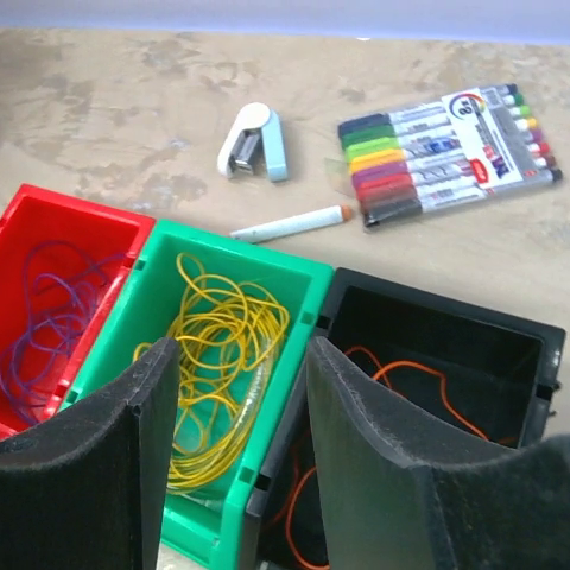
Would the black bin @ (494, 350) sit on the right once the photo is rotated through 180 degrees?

no

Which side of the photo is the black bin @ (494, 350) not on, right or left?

left

